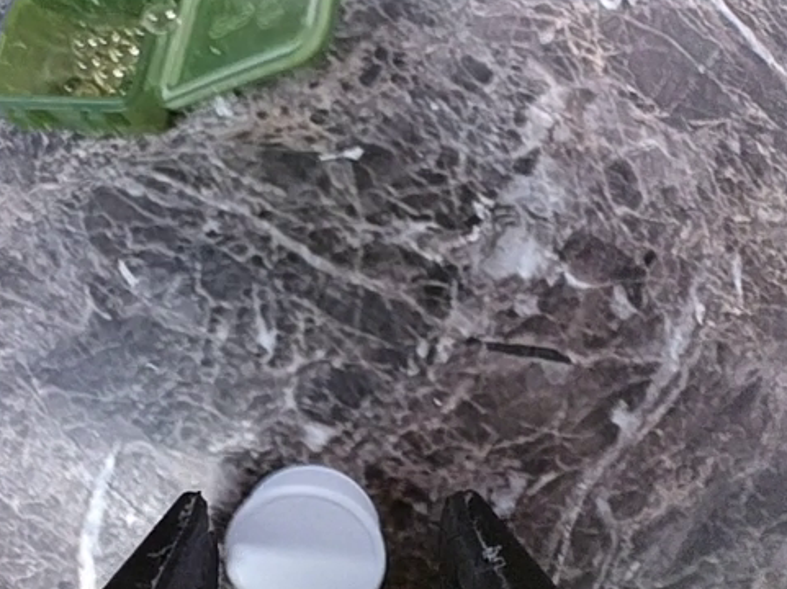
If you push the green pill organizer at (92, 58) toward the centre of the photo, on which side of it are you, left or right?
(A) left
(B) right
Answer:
A
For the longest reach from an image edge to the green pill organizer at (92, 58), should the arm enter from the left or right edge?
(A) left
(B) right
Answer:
B
